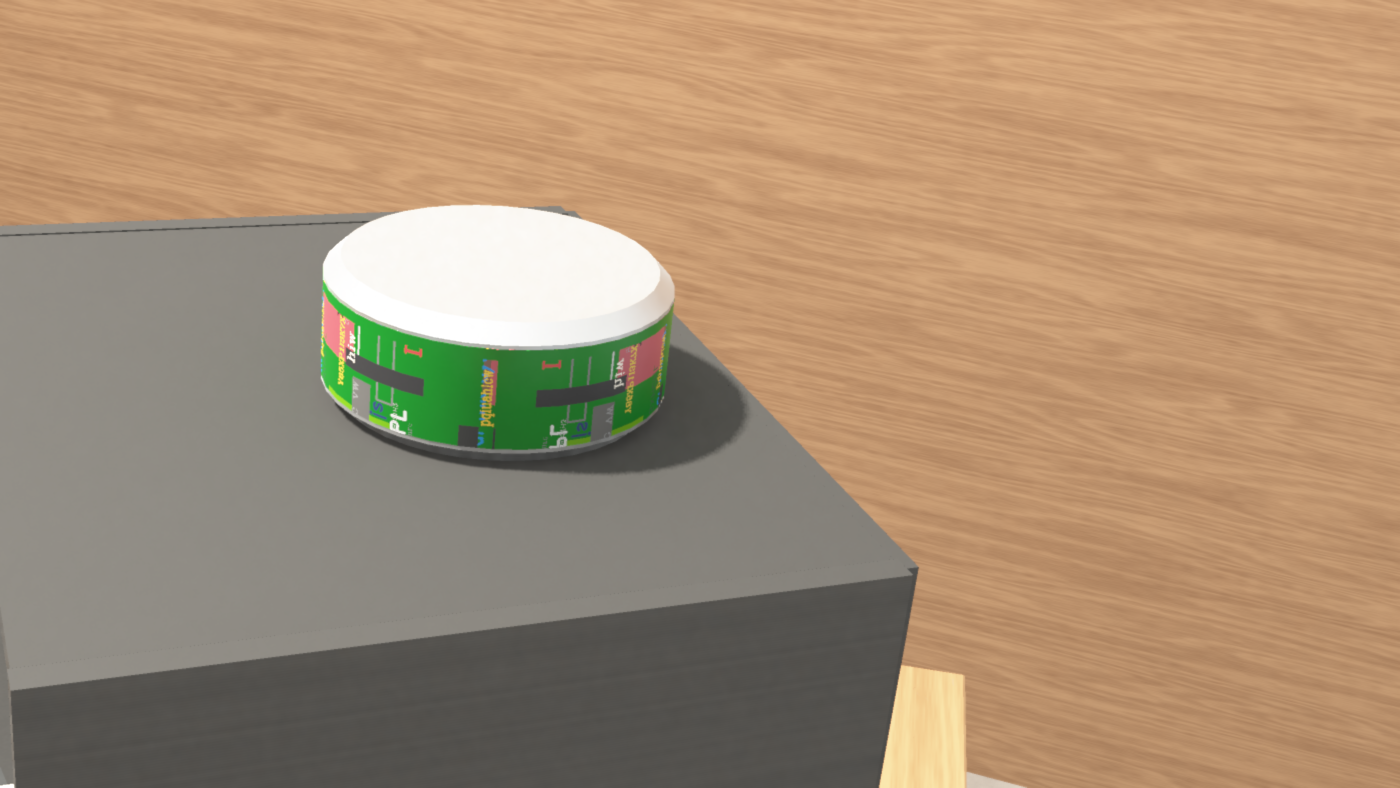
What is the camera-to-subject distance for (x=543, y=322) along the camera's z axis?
1.381 ft

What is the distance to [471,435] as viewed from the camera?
1.397ft

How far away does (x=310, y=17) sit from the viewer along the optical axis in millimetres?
2479

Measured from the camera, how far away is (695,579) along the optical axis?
1.293ft

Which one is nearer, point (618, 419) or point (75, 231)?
point (618, 419)

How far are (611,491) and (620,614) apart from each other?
0.053 m

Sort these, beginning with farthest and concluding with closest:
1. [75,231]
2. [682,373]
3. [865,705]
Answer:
[75,231]
[682,373]
[865,705]

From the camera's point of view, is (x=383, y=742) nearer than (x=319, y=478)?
Yes

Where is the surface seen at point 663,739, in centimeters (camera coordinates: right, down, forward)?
(-0.8, 7.3, 39.7)

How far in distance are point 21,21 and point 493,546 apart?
245.5 cm

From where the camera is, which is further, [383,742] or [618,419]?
[618,419]

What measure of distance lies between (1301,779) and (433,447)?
2268mm

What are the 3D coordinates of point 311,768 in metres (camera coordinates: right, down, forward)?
(-0.076, 0.073, 0.365)

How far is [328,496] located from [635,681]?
0.081m

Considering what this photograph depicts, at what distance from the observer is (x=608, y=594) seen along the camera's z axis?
0.384 metres

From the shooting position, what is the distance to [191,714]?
13.74 inches

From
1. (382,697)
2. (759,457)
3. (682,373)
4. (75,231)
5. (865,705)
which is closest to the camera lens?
(382,697)

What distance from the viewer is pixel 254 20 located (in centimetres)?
250.5

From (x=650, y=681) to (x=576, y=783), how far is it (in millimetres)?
27

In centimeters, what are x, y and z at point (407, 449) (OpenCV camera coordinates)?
(-6.8, 1.3, 43.4)

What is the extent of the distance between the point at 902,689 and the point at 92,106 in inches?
66.11

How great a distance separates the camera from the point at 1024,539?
245.8cm

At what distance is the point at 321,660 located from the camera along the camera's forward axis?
355 mm
